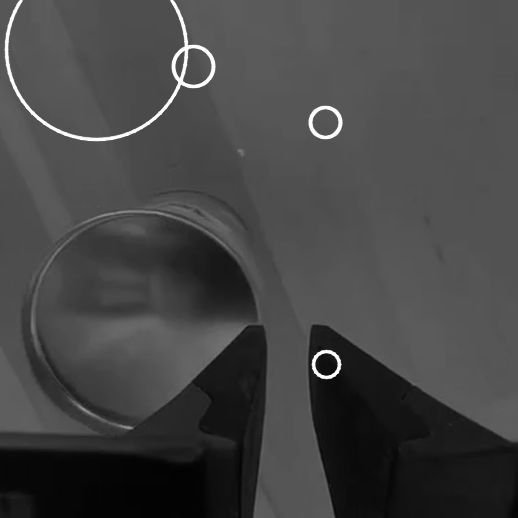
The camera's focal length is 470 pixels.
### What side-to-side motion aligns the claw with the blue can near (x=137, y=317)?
Left by 4.0 cm.

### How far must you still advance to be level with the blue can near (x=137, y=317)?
2.5 cm.

